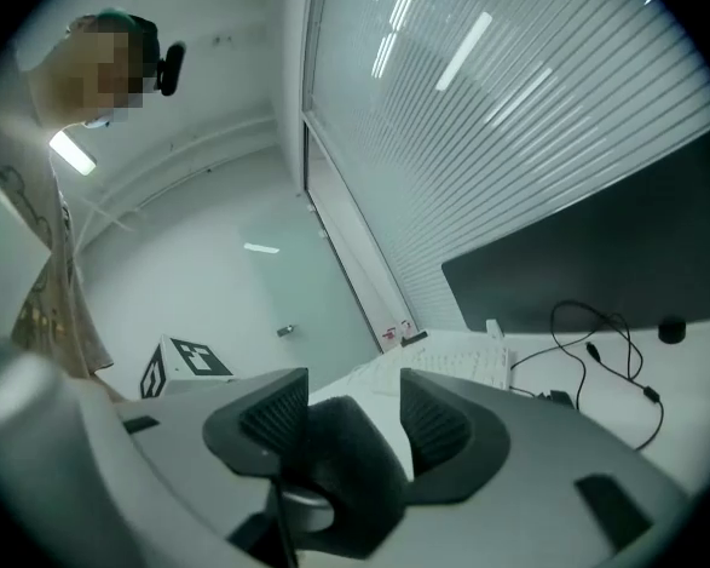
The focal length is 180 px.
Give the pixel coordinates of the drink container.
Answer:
(346, 476)

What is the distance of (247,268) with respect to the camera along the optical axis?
1.737 meters

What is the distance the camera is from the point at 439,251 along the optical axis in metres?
0.586

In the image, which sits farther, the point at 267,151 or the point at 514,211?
the point at 267,151

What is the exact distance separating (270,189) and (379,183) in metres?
1.727

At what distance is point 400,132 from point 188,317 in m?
2.415

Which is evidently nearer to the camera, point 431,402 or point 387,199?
point 431,402

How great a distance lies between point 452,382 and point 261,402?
90 millimetres

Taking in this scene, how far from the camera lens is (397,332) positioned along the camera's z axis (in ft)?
6.749

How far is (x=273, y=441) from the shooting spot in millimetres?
70

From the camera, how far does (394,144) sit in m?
0.534

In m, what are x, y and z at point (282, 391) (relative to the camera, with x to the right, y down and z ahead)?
(-0.036, 0.054, 0.080)

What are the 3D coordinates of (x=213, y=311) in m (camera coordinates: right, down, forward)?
(-1.492, 0.301, 1.630)

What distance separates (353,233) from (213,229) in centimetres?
164.7

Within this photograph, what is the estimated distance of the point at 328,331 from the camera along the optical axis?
1.803 meters

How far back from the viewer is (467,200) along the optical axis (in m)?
0.415

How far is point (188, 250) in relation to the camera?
1.637m

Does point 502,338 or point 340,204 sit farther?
point 340,204
